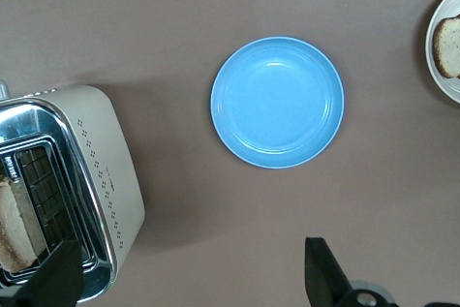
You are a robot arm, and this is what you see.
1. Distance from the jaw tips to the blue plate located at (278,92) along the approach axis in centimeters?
Approx. 41.2 cm.
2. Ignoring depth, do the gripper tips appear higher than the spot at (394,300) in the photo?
Yes.
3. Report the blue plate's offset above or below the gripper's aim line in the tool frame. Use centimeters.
I'd say 4.4 cm up.
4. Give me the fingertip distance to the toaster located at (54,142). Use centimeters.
Close to 29.8 cm.
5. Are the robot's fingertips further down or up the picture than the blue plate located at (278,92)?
The robot's fingertips are further down in the picture.
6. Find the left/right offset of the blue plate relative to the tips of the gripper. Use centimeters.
9.8 cm to the right to line up with the blue plate.
